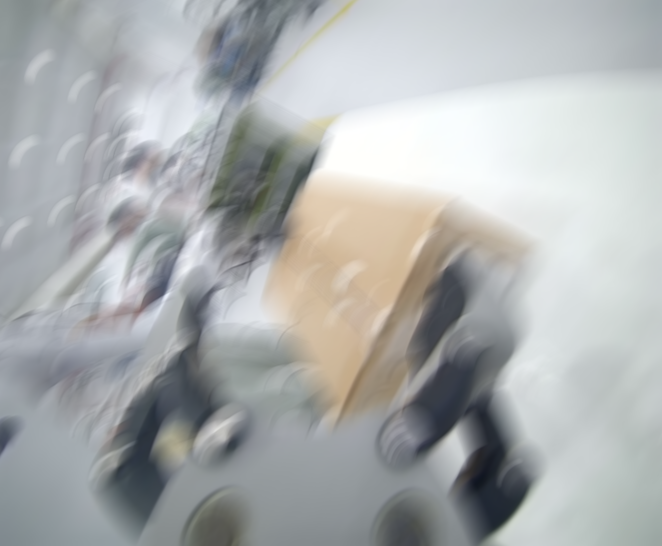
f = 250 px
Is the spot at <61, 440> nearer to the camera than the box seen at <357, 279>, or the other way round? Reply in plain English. Depth-wise, of the box seen at <357, 279> and the spot at <61, 440>, the nearer is the box seen at <357, 279>.
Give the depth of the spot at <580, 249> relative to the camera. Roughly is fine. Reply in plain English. The spot at <580, 249> has a depth from the camera of 222 millimetres.
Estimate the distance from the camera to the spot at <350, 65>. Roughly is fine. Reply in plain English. In camera coordinates, the spot at <350, 65> has a depth of 2149 millimetres.
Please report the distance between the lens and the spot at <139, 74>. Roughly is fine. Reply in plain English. Looking through the camera, the spot at <139, 74> is about 4770 millimetres away.
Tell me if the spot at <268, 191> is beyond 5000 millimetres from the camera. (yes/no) no
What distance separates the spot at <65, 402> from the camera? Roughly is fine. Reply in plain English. The distance between the camera and the spot at <65, 402> comes out to 653 millimetres.
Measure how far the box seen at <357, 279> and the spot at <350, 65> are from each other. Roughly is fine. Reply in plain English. A straight line from the box seen at <357, 279> to the spot at <350, 65> would be 2644 millimetres long.
